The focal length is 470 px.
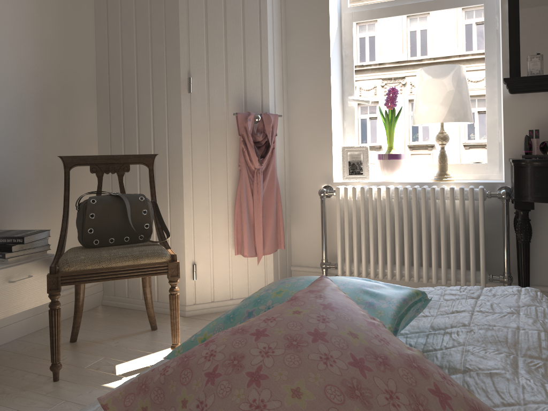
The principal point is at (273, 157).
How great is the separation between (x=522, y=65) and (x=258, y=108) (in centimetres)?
143

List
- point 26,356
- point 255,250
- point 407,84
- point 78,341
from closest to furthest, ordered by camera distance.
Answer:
point 26,356
point 78,341
point 255,250
point 407,84

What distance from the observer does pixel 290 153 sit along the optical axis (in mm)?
3025

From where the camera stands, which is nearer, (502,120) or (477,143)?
(502,120)

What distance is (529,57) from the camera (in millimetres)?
2428

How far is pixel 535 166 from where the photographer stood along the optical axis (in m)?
2.12

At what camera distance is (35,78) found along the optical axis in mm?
2447

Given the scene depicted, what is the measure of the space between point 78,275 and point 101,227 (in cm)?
23

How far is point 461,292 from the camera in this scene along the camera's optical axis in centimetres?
108

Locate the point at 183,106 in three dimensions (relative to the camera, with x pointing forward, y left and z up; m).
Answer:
(2.59, 0.50, 0.28)

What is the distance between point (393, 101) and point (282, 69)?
0.71 m

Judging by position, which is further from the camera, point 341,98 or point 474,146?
point 341,98

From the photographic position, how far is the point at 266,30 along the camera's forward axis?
9.06 feet

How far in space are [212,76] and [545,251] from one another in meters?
2.00

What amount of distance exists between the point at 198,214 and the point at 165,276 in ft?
1.31

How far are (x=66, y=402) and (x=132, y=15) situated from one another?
198cm

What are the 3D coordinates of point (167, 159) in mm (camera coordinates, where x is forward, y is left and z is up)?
(2631, 595, -10)

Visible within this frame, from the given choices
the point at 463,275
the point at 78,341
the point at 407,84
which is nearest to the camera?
the point at 78,341

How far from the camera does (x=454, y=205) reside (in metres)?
2.48

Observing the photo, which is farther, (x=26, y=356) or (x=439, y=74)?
(x=439, y=74)

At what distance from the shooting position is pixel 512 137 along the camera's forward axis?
8.21 ft

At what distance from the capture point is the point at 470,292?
110 centimetres

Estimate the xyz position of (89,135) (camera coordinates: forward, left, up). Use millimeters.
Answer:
(2774, 1086, 134)
